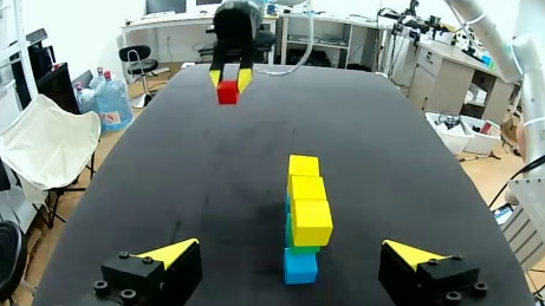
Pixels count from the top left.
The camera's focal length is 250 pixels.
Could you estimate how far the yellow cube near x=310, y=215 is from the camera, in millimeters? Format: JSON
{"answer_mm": 205}
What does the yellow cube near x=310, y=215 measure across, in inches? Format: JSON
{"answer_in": 1.3}
